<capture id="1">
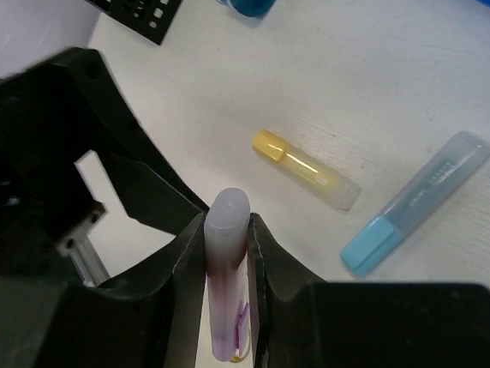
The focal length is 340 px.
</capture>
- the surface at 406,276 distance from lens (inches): 8.8
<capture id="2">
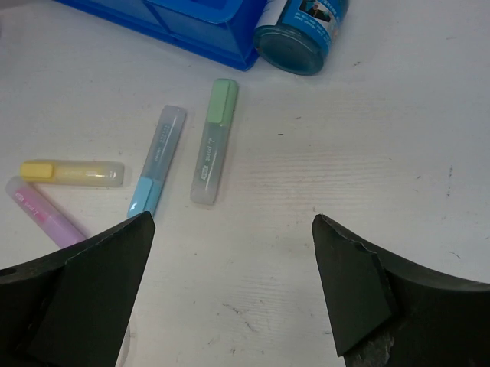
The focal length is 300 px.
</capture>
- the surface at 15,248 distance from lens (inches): 12.8
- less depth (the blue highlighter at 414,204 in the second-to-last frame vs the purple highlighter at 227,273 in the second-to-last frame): purple highlighter
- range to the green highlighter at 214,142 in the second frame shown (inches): 10.7
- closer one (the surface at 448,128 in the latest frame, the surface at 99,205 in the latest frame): surface at 448,128 in the latest frame
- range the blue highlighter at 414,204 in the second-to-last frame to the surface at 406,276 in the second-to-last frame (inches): 1.9
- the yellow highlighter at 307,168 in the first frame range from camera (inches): 11.0
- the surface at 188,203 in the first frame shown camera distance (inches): 6.7
